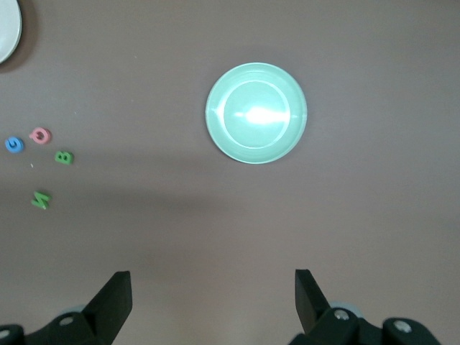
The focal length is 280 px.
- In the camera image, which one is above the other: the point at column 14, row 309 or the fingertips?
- The fingertips
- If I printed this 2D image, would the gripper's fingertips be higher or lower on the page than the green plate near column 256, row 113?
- Lower
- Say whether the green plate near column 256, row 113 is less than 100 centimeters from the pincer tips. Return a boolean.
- True
